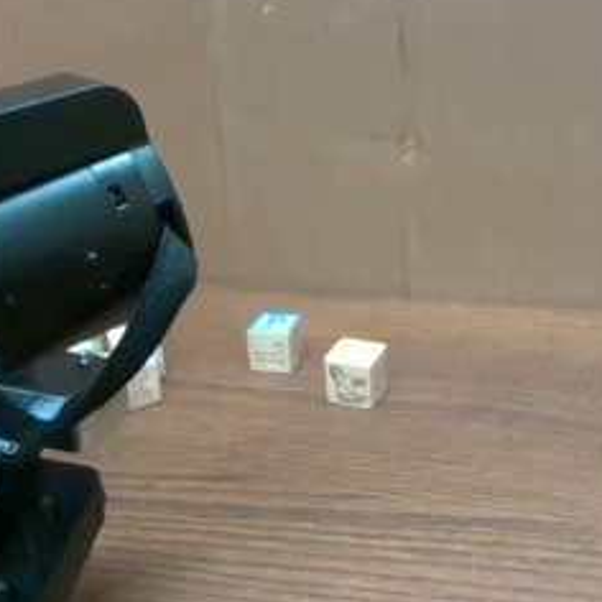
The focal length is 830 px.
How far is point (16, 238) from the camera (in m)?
0.201
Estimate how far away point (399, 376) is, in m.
0.535
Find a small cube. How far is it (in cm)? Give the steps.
Location: (355, 360)
Endpoints: (355, 340), (355, 406)
Size in pixels = 406 - 340 = 66 px
Actual size ≈ 4.0 cm
Depth = focal length * actual size / size in pixels = 830 * 4.0 / 66 = 50.3 cm
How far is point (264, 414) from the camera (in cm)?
50.4
